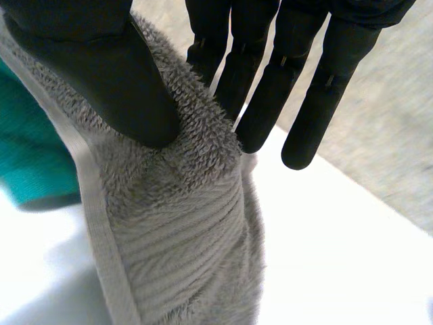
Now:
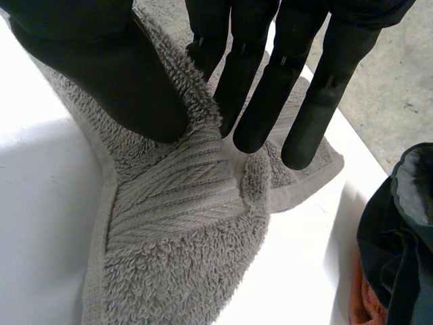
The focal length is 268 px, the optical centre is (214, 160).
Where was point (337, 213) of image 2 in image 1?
out of view
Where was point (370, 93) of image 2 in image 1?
[385, 162]
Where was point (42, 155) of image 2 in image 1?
out of view
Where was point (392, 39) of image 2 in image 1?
[386, 109]
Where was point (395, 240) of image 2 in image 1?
out of view
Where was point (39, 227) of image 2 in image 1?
out of view
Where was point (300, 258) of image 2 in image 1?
out of view
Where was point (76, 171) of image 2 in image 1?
out of view
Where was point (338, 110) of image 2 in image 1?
[358, 185]
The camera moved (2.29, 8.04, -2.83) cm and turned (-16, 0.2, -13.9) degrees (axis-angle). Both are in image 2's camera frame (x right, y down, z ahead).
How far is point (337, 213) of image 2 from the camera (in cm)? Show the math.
In image 1: out of view, so can't triangulate
Depth by eye: about 28.9 cm
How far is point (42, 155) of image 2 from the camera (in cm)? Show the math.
In image 1: out of view, so can't triangulate
Depth by eye: about 11.8 cm
